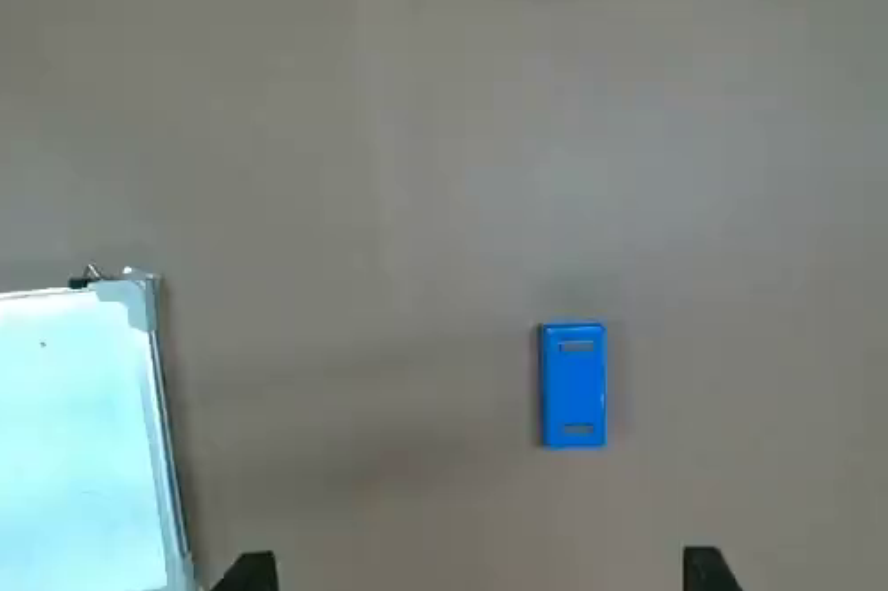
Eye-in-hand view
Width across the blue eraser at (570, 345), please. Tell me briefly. Looks like 0.054 metres.
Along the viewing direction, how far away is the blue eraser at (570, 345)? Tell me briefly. About 0.590 metres.
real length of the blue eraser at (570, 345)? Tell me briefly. Around 0.109 metres, longest side.
